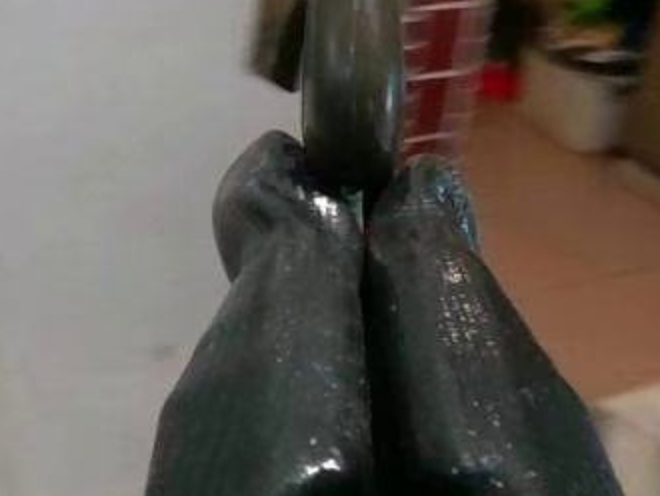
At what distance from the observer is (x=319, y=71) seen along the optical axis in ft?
0.293

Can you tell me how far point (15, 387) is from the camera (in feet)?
1.953

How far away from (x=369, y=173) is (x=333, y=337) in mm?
29

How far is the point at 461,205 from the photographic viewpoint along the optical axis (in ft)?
0.294

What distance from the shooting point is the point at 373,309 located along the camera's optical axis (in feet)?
0.244

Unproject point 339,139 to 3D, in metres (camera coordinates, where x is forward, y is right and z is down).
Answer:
(0.089, 0.001, -0.012)

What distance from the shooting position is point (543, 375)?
2.55 inches

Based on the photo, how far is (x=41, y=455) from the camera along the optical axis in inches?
25.13

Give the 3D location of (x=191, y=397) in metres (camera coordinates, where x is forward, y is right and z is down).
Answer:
(0.063, -0.011, 0.011)

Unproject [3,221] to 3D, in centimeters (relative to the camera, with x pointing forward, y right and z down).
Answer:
(52.4, -21.6, -1.8)

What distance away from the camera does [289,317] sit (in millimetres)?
67

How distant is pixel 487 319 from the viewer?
68 millimetres

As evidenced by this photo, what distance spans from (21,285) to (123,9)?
205mm

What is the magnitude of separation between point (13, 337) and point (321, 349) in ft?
1.833

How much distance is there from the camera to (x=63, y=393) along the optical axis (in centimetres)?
61.7

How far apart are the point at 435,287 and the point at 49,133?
48.0 cm
